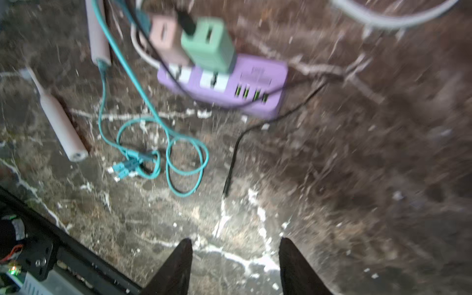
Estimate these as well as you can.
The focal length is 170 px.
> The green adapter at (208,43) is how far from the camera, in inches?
5.8in
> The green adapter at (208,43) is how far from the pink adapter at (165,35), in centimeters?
4.7cm
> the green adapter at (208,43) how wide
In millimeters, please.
45mm
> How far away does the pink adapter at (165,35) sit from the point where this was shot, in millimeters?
158mm
